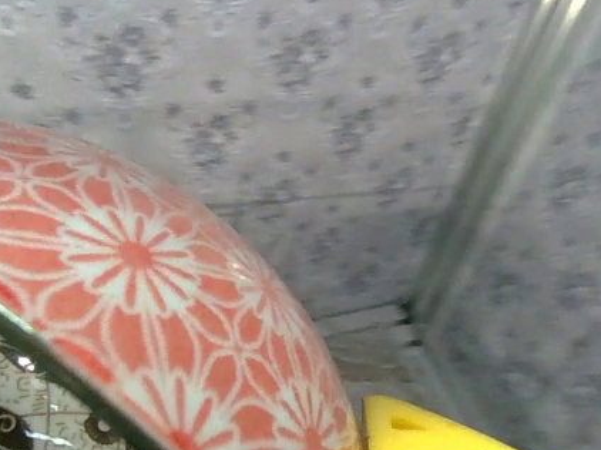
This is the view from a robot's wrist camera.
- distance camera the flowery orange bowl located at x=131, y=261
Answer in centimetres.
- 5.7 cm
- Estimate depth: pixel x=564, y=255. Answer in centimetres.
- 45.9 cm
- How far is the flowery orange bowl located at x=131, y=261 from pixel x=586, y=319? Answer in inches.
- 18.6 in
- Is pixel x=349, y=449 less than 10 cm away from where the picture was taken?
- yes
